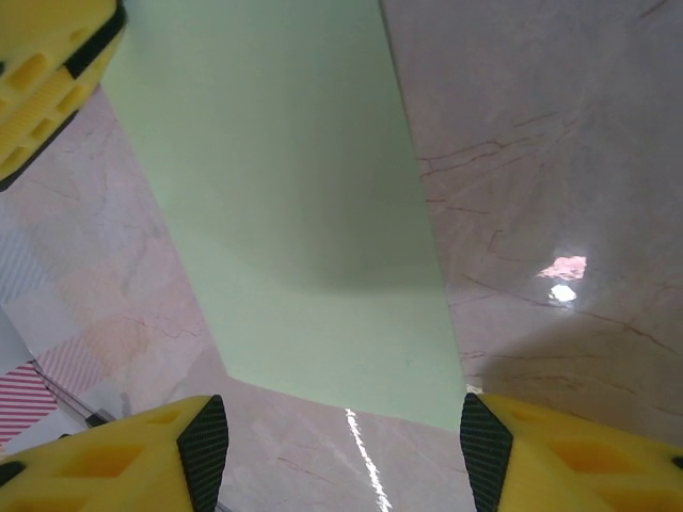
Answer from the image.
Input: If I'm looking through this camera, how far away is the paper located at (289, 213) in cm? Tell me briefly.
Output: Around 10.7 centimeters.
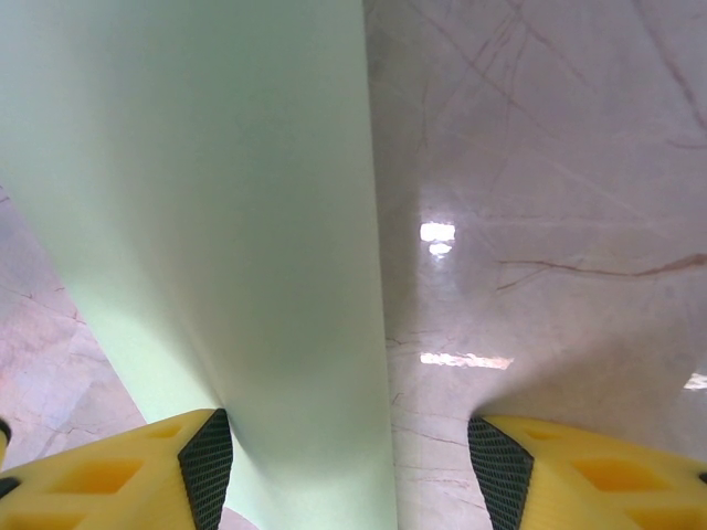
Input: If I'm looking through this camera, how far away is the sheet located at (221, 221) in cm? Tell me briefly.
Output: Around 7.7 centimeters.
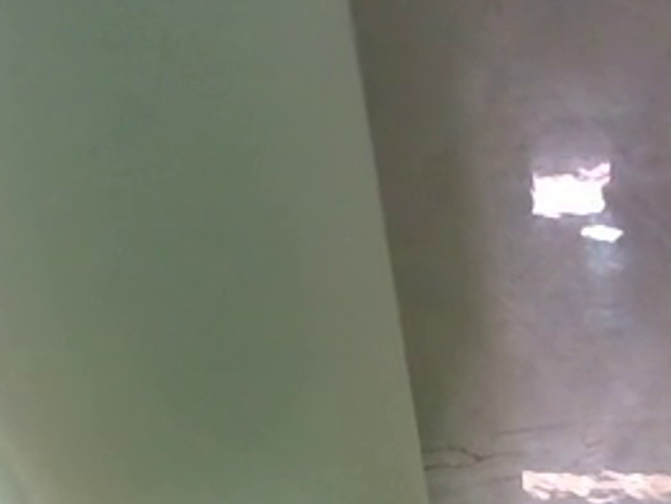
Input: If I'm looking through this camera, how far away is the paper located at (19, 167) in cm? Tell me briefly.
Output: Around 8.1 centimeters.
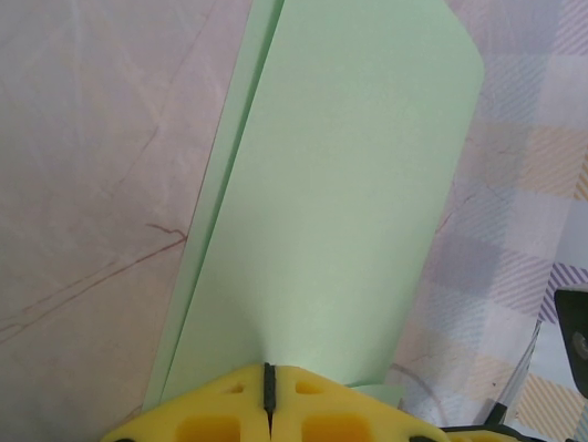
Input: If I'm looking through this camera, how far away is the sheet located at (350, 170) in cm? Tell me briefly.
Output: Around 10.3 centimeters.
